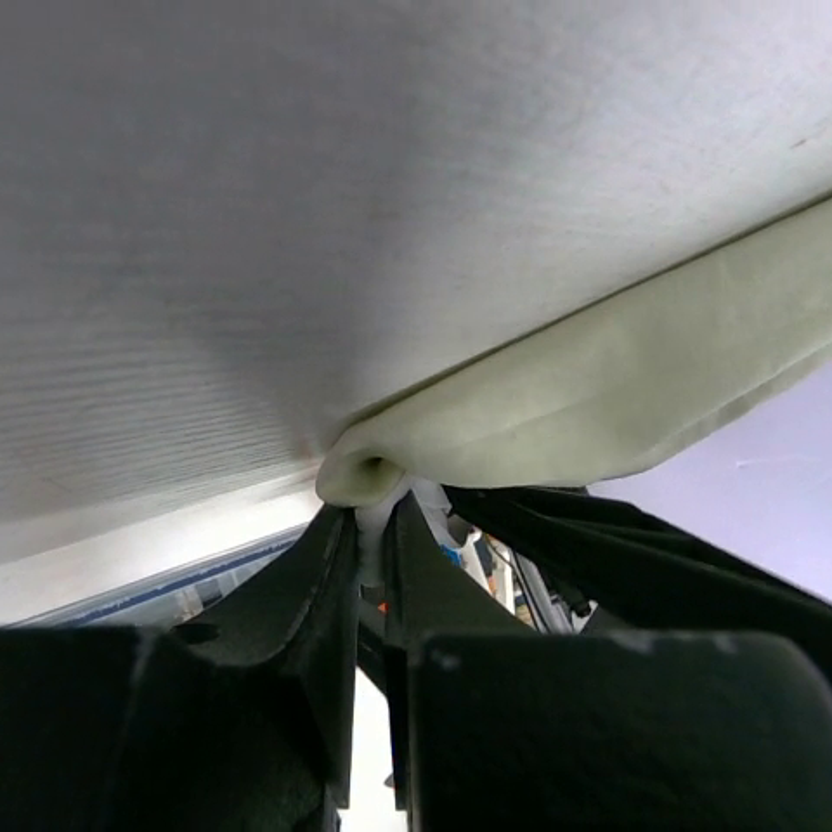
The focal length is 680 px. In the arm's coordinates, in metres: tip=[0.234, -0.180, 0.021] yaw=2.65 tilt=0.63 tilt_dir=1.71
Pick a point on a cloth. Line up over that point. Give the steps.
Cloth: at (607, 390)
Spot straight below the gripper: (362, 462)
Gap right in the picture ~ 0.043 m
Gap up in the picture ~ 0.036 m
Picture right, in the arm's axes = (cos(yaw), sin(yaw)) = (cos(2.65), sin(2.65)) = (-0.882, 0.472)
Picture up, in the arm's axes = (-sin(yaw), cos(yaw)) = (-0.472, -0.882)
Move = gap right * picture right + gap up * picture up = 0.043 * (-0.882, 0.472) + 0.036 * (-0.472, -0.882) = (-0.055, -0.011) m
New position = tip + move = (0.234, -0.180) + (-0.055, -0.011) = (0.179, -0.191) m
Length of the move = sqrt((-0.055)**2 + (-0.011)**2) = 0.056 m
Lined up before the move (within 0.02 m)? 0.056 >= 0.02, so no
